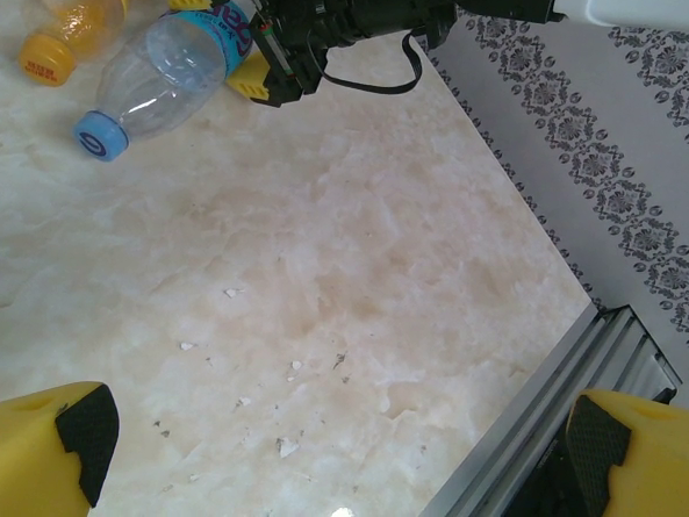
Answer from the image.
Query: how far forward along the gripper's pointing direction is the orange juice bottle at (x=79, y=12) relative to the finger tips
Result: Approximately 0.293 metres
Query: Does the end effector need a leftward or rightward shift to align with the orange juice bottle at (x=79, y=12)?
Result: Left
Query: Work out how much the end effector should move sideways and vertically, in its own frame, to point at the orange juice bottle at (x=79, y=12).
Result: Left: 0.189 metres and up: 0.078 metres
